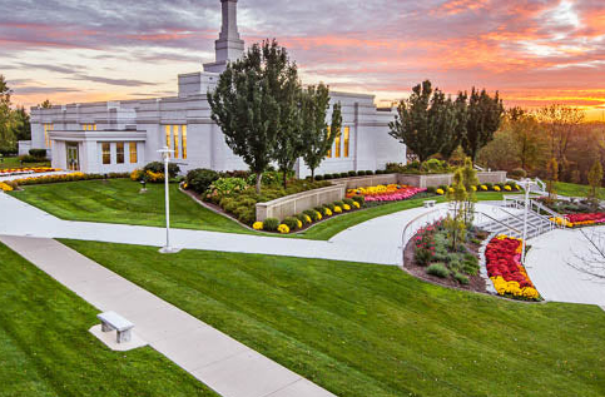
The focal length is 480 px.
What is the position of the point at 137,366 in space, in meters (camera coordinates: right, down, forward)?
(-2.86, 2.89, 8.18)

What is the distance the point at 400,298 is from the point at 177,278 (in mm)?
5970

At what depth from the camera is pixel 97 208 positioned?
74.8 feet

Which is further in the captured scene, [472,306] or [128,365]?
[472,306]

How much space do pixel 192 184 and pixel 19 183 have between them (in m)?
10.9

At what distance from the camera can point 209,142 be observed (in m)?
29.8

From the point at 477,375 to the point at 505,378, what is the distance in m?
0.47

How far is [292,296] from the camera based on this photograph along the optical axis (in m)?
12.2

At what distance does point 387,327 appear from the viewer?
10.9 metres

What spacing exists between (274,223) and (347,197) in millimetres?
8736

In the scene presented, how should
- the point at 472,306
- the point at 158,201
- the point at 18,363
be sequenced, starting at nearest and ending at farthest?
the point at 18,363 < the point at 472,306 < the point at 158,201

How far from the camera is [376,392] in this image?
7925mm

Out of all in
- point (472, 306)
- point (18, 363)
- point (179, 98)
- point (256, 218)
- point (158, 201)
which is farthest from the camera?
point (179, 98)

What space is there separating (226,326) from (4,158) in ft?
158

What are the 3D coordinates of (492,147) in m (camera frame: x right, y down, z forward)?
(18.29, -4.97, 47.78)

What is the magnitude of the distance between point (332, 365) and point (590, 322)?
288 inches

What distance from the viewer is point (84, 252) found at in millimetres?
14989

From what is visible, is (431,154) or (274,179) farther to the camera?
(431,154)

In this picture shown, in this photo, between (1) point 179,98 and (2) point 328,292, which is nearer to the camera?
(2) point 328,292

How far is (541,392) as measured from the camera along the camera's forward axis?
27.8ft

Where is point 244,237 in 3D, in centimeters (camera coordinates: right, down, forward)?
(-225, 148, 1833)

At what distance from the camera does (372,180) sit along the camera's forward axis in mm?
32561

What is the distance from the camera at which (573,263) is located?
18.1m
